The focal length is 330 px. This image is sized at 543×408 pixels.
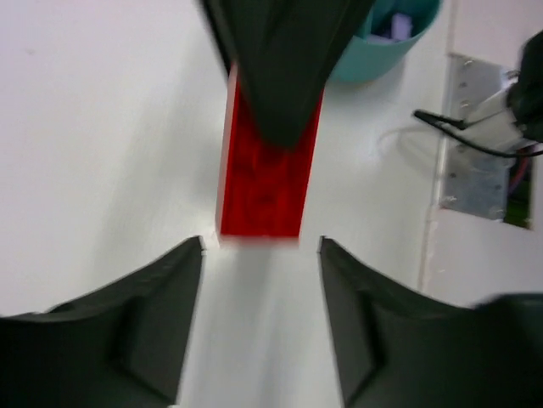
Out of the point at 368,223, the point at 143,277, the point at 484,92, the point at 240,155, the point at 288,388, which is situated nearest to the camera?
the point at 143,277

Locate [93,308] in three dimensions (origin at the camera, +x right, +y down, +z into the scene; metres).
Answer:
(-0.040, 0.023, 0.073)

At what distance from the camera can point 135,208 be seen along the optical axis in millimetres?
347

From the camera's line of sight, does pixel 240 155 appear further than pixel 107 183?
No

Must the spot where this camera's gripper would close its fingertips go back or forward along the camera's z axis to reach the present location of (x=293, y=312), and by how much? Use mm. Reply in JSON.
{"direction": "forward", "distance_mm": 201}

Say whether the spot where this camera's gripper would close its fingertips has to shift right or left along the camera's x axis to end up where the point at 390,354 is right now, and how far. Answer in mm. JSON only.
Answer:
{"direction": "right", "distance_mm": 28}

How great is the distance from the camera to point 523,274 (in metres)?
0.39

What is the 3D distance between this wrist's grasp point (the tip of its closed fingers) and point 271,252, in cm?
21.2

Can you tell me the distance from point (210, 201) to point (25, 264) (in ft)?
0.63

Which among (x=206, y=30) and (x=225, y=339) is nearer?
(x=225, y=339)

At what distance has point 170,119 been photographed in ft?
1.21

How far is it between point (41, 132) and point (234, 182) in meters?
0.33

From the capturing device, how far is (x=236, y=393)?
330mm

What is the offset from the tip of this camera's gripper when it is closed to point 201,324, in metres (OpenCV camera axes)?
(-0.068, 0.103, 0.187)

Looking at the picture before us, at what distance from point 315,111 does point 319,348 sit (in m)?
0.29

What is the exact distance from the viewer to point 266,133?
4.54 inches

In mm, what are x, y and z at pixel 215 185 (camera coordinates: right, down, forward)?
(-65, -20, 362)

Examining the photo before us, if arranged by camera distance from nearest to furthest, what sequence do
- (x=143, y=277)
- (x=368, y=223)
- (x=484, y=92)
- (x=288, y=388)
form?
1. (x=143, y=277)
2. (x=288, y=388)
3. (x=368, y=223)
4. (x=484, y=92)

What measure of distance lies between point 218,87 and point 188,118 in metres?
0.05

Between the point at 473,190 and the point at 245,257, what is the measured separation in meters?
0.28

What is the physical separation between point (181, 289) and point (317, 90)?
8.4cm

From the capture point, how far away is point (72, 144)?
0.35 m

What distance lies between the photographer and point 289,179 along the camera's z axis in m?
0.13

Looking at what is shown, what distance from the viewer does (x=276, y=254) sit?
35.8 centimetres

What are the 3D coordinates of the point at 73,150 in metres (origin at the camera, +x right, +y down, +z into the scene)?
(-0.213, -0.057, 0.349)

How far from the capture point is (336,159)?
1.265 ft

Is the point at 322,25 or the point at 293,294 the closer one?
the point at 322,25
